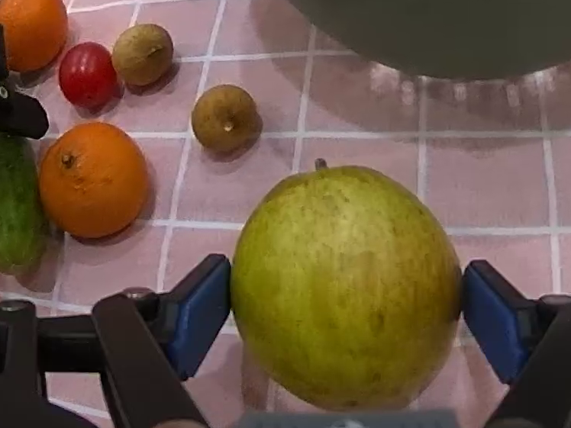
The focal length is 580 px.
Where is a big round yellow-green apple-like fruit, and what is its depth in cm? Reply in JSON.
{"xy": [346, 297], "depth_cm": 10.9}
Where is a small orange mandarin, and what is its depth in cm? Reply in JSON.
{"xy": [95, 180], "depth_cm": 19.1}
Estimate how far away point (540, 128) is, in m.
0.21
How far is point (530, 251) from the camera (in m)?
0.19
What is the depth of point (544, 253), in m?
0.19
